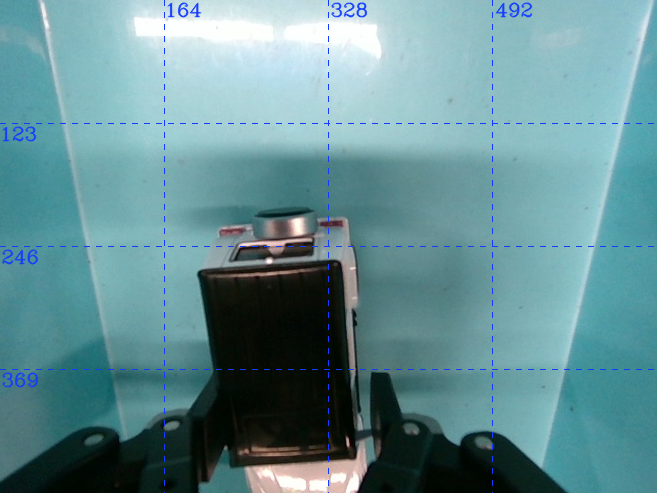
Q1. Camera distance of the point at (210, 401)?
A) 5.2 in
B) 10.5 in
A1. A) 5.2 in

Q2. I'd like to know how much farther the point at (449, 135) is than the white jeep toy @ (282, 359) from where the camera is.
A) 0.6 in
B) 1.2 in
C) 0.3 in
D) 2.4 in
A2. B) 1.2 in

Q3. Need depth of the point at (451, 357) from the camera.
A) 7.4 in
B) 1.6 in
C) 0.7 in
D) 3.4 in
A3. A) 7.4 in

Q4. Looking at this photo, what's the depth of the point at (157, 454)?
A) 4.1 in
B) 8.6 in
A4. A) 4.1 in

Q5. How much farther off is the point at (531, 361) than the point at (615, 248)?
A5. 1.1 in

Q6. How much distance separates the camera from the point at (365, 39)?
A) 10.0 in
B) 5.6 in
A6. B) 5.6 in

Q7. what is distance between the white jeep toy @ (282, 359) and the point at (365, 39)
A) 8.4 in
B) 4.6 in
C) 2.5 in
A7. B) 4.6 in

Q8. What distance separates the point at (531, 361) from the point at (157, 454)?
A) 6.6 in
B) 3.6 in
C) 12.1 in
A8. A) 6.6 in

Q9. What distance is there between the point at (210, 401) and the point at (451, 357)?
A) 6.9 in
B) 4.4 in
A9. B) 4.4 in

